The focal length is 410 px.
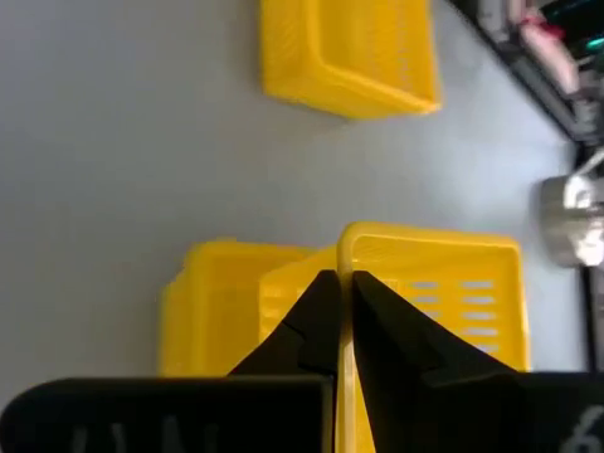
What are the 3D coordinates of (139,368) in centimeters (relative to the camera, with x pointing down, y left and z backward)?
(6.4, 7.3, -18.7)

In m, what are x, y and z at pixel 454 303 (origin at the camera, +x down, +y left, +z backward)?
(0.031, -0.061, -0.164)

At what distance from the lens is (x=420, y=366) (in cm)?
6.0

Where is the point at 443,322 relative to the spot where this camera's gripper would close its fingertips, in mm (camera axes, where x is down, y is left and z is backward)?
(20, -43, -56)

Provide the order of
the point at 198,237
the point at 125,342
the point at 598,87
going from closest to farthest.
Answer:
1. the point at 125,342
2. the point at 198,237
3. the point at 598,87

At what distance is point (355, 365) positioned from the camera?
0.10m

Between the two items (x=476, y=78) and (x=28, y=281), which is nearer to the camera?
(x=28, y=281)

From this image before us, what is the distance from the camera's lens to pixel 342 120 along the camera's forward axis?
0.988 ft

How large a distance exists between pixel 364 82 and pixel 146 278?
5.96 inches

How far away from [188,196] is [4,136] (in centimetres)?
7.9

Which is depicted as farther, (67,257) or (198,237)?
(198,237)

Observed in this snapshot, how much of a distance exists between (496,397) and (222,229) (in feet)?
0.65

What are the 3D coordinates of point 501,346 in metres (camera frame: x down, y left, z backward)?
(0.047, -0.078, -0.159)

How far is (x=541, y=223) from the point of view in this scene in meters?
0.52

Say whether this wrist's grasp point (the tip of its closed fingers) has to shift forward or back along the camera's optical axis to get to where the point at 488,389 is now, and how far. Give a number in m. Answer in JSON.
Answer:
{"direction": "back", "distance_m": 0.070}

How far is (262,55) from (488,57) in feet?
1.14

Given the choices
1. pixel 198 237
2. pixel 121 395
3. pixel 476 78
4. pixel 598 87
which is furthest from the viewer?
pixel 598 87

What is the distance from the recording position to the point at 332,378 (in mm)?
60

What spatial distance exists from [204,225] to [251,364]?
0.16 m

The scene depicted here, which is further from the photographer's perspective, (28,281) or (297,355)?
(28,281)

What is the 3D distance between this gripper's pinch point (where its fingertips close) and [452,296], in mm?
73

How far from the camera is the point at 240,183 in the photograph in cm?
23.6

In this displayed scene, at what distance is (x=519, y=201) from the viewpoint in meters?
0.48

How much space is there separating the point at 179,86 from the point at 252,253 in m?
0.10

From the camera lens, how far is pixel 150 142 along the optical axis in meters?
0.21

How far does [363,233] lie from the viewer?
108 millimetres

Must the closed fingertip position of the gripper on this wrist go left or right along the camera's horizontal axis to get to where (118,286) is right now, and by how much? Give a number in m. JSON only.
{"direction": "left", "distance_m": 0.095}
